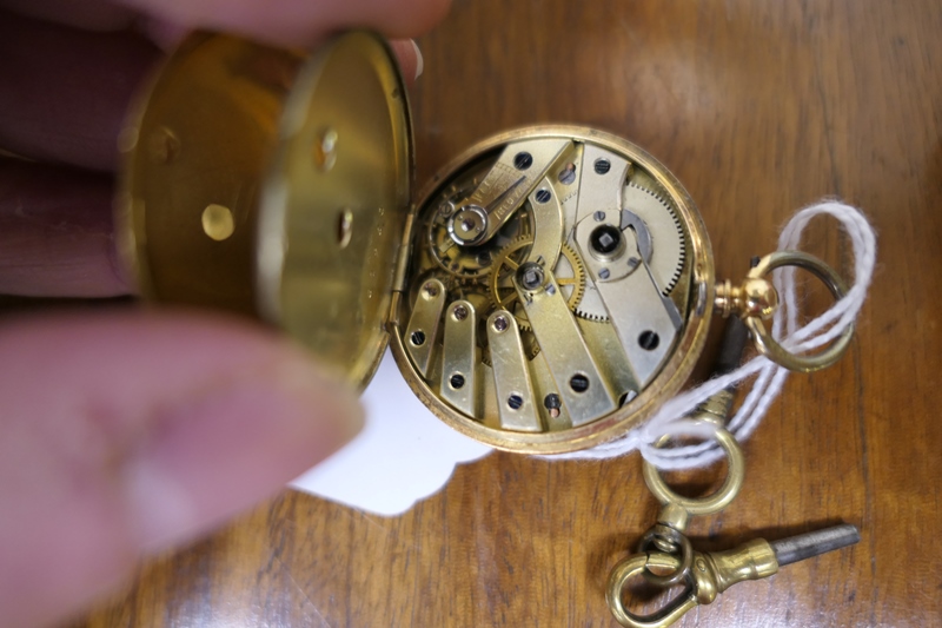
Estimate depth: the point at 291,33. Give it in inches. It's about 3.7 inches away.
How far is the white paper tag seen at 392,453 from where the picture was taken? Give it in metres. Roughly 0.122 metres.
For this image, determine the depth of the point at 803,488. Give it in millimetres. It's about 113 millimetres away.
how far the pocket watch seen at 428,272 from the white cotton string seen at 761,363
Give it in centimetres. 4.0 centimetres
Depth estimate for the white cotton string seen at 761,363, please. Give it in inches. The white cotton string seen at 761,363 sits about 4.2 inches away.
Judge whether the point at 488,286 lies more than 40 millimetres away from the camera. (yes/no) Yes.
